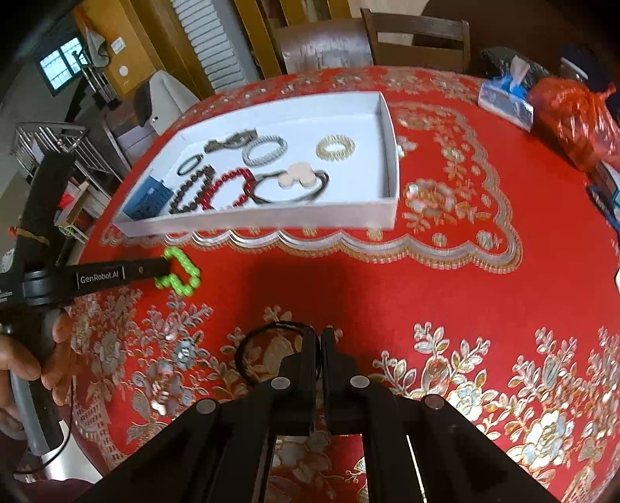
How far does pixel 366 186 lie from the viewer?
19.9cm

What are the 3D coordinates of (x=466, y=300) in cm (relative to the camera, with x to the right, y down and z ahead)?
(10.5, 1.8, 13.9)

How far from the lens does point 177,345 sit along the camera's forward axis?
16.9cm

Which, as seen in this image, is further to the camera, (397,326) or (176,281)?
(176,281)

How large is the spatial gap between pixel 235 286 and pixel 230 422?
13.0 cm

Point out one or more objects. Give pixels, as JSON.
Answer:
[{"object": "black hair tie", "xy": [248, 348]}]

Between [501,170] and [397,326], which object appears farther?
[501,170]

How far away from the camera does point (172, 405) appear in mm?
146

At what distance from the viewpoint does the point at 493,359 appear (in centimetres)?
11.7

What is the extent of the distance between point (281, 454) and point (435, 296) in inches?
5.76

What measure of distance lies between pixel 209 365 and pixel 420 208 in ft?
0.68

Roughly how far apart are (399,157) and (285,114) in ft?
0.59

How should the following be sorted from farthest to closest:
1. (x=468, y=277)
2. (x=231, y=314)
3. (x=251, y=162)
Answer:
(x=251, y=162), (x=231, y=314), (x=468, y=277)

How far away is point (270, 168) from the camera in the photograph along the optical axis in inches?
9.41

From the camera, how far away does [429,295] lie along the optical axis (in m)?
0.15

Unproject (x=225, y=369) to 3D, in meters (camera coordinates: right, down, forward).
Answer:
(-0.062, 0.068, 0.153)

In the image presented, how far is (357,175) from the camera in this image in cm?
20.8

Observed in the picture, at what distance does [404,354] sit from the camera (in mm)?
135
